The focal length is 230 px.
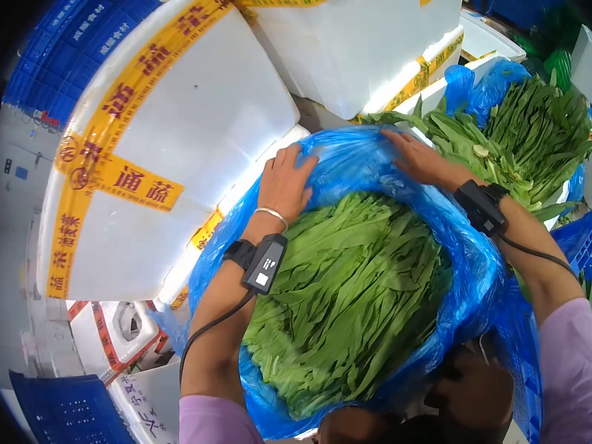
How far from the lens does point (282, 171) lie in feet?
1.16

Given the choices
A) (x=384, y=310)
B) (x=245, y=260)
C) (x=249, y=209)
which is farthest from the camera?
(x=249, y=209)

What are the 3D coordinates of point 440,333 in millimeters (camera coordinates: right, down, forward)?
(242, 186, 294)

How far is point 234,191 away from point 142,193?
0.690 feet

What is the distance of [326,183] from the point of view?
0.41 metres

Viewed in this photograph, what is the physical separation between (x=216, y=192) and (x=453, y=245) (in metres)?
0.47

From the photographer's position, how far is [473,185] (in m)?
0.21

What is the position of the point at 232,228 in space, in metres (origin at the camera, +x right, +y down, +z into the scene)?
(-0.115, 0.011, 0.405)

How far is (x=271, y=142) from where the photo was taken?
0.45 meters

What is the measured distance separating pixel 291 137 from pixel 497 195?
393 millimetres

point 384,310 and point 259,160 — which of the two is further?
point 259,160

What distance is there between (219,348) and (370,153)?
393 millimetres

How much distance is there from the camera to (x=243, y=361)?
1.501ft

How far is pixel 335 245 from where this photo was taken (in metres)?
0.39

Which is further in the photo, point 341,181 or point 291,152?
point 341,181

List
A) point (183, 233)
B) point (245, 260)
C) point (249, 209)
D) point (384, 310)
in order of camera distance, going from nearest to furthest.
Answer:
point (245, 260) → point (384, 310) → point (249, 209) → point (183, 233)

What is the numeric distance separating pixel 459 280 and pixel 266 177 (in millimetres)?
385

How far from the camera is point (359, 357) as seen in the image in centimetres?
34.2

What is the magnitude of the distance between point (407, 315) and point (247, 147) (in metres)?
0.41

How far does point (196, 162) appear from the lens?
13.42 inches

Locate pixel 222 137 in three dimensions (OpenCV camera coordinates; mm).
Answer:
(-120, -138, 341)

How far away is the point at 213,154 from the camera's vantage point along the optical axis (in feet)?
1.16
